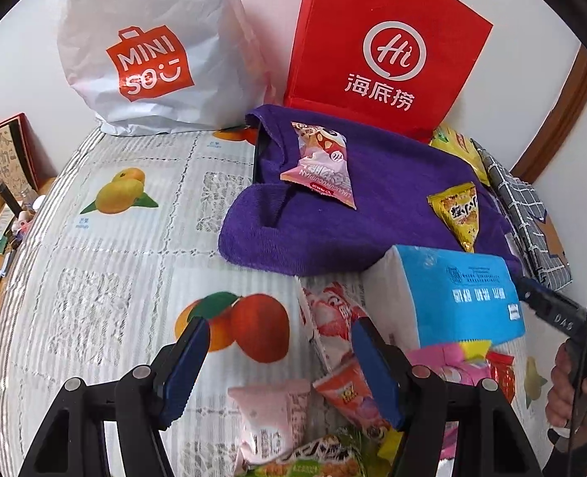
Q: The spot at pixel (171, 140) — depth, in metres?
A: Around 0.277 m.
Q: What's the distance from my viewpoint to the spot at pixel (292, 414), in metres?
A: It's roughly 0.129 m from the lens.
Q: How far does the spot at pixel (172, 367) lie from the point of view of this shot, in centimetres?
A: Its depth is about 7.1 cm.
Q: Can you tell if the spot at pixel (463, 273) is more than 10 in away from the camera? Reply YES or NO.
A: NO
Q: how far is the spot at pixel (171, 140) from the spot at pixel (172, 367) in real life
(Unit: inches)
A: Straight line: 11.3 in.
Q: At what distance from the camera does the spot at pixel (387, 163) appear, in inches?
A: 13.1 in from the camera.
